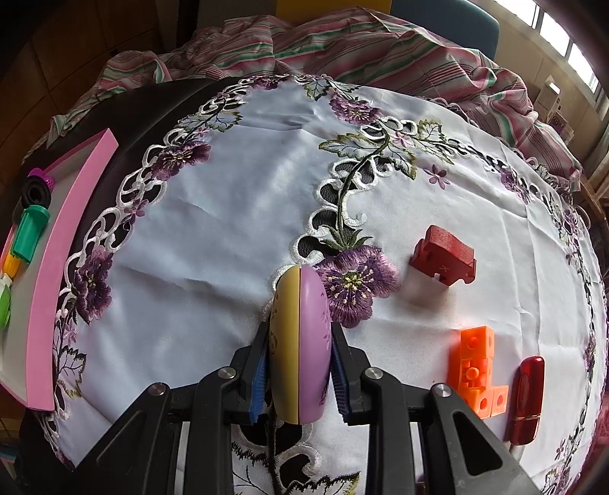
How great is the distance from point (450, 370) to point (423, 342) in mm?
30

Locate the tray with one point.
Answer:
(58,273)

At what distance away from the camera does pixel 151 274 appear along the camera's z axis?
13.5 centimetres

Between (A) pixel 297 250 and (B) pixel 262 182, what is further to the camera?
(B) pixel 262 182

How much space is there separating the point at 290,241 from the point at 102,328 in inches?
5.74

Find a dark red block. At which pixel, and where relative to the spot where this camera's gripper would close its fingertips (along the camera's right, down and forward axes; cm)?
(443,261), offset (9.0, -4.0, -0.2)

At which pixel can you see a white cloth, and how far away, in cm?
(235,213), 15.8 cm

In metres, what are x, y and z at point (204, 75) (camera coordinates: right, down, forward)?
(-0.196, -0.398, 0.336)

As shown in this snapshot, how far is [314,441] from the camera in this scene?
0.329 feet

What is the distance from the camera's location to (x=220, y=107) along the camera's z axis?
22.3 cm

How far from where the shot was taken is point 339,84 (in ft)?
0.821

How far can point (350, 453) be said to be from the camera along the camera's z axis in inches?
3.81

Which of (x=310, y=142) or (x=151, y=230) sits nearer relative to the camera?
(x=151, y=230)

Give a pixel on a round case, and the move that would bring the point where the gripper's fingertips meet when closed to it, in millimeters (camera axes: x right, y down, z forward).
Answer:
(301, 342), offset (0, -6, -40)

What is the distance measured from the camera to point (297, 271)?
0.355 ft

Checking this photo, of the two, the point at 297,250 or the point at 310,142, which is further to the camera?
the point at 310,142

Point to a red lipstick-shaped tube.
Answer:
(526,399)

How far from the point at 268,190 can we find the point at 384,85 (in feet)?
1.233

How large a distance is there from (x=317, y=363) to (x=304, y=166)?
0.500 ft

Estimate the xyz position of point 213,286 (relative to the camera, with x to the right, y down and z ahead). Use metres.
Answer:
(-0.052, 0.012, 0.135)

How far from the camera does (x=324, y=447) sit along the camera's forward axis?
9.9 cm

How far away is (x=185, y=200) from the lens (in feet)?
0.530
